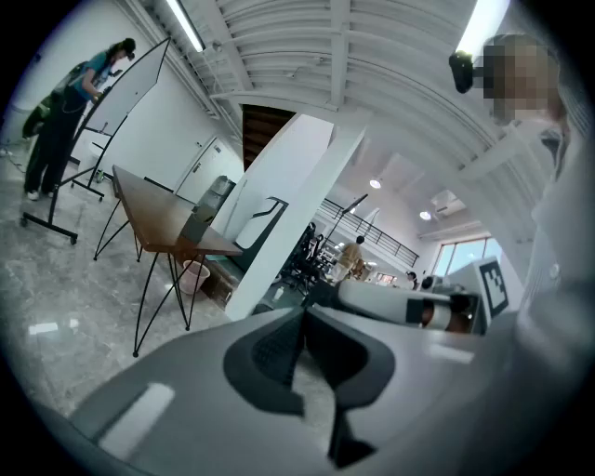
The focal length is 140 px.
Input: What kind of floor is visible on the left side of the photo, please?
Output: A shiny grey marble-look floor
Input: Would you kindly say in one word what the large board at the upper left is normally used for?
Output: Writing
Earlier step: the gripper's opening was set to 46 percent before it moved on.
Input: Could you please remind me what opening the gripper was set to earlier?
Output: The gripper's opening was set to 46 percent.
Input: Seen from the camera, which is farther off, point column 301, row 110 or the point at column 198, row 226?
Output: point column 301, row 110
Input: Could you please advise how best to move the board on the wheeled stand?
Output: Roll it slowly by its frame
